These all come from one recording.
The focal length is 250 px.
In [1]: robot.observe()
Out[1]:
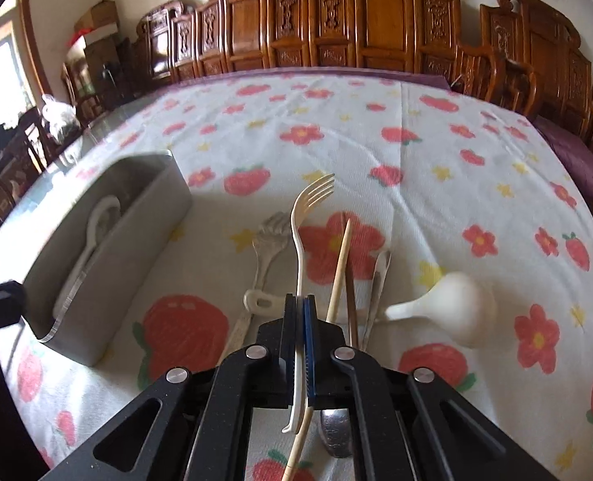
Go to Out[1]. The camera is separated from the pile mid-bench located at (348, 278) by 17 centimetres.
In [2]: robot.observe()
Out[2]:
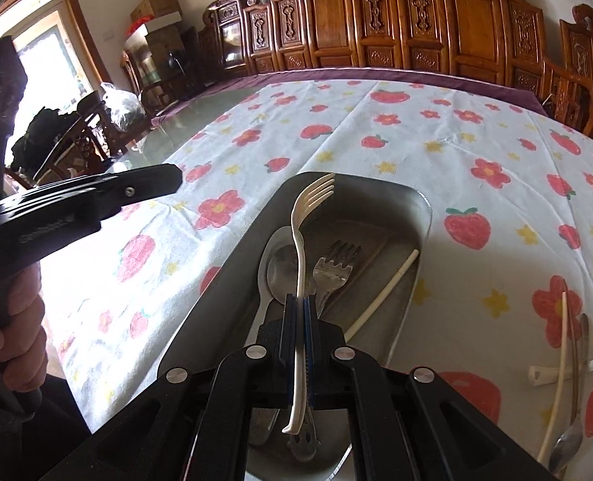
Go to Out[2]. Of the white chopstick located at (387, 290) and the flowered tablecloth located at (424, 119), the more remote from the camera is the flowered tablecloth.
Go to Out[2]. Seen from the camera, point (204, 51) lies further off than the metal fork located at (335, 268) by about 120 centimetres.
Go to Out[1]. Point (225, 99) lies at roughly 46 centimetres from the camera.
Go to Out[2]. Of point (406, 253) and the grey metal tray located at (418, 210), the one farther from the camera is point (406, 253).
